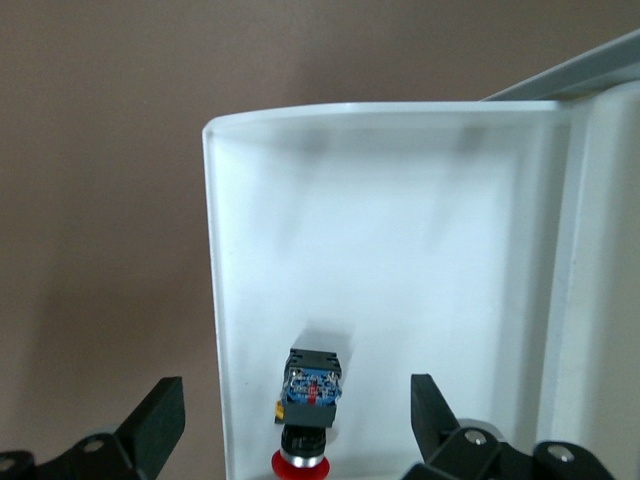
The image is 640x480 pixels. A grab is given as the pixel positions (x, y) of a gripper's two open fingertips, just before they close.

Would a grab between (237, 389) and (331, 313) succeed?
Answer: No

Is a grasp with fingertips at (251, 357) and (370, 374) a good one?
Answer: Yes

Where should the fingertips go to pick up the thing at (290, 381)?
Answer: [[264, 372], [352, 380]]

